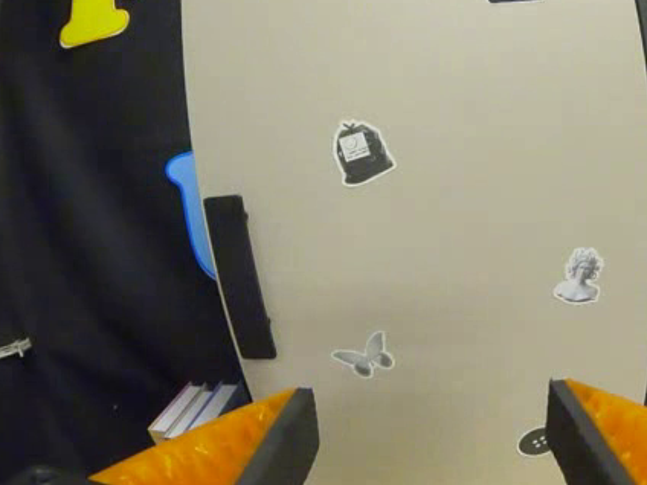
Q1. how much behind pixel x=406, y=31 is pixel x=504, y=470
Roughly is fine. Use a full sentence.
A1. Compared with pixel x=406, y=31, pixel x=504, y=470 is farther from the lens by 0.10 m.

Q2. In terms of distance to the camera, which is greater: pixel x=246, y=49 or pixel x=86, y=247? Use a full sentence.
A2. Measured from the camera, the farther of pixel x=246, y=49 and pixel x=86, y=247 is pixel x=86, y=247.

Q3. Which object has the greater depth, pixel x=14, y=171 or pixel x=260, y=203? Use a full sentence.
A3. Between pixel x=260, y=203 and pixel x=14, y=171, the one that lies farther from the camera is pixel x=14, y=171.

